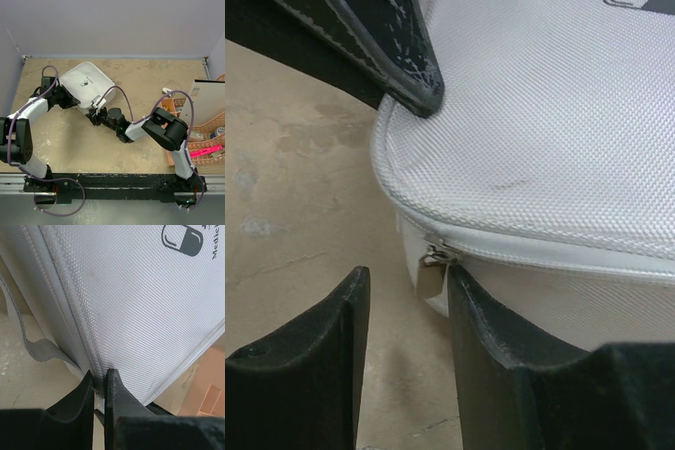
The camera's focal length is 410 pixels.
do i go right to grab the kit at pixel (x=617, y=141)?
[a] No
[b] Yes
[b] Yes

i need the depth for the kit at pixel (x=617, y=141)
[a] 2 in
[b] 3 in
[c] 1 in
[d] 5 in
[d] 5 in

